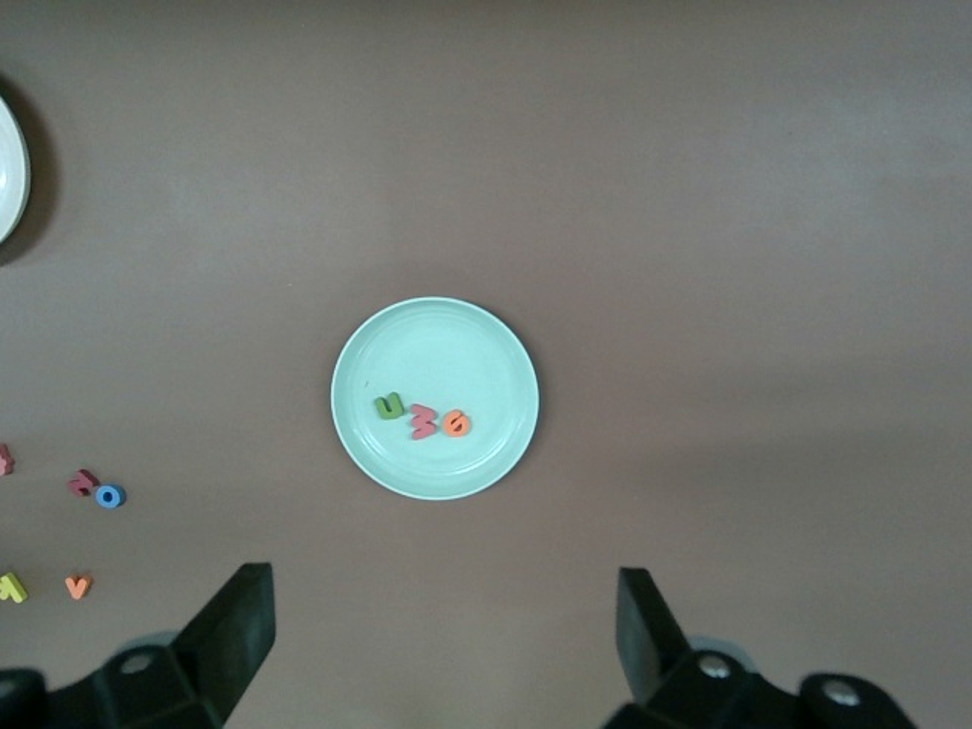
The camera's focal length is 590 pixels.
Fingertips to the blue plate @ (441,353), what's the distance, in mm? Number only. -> 417
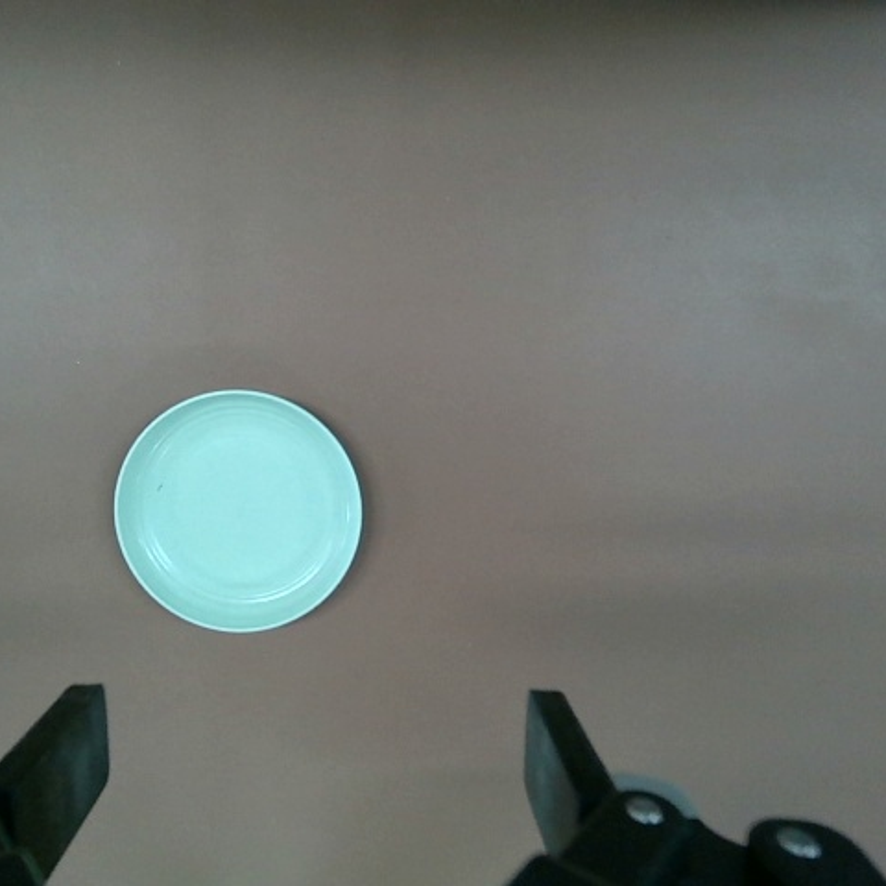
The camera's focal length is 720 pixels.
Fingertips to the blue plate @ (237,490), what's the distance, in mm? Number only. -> 440
